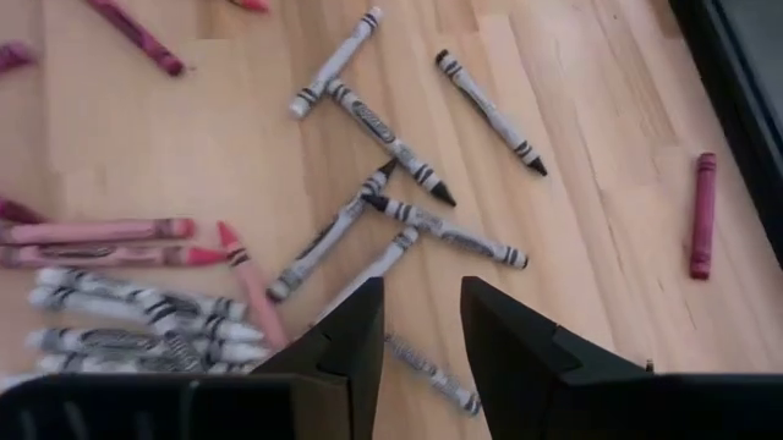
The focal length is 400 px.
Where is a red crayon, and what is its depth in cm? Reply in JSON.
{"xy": [707, 163], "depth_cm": 24.5}
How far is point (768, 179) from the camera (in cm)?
24.4
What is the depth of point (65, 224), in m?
0.171
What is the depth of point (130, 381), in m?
0.034
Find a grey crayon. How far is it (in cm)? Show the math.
Location: (449, 66)
Opposite edges: (438, 53), (545, 175)
Span in pixels = sqrt((545 - 438)^2 + (175 - 53)^2) = 162 px
Actual span ≈ 9.2 cm
Distance from the camera = focal length * actual span / span in pixels = 400 * 9.2 / 162 = 22.7 cm
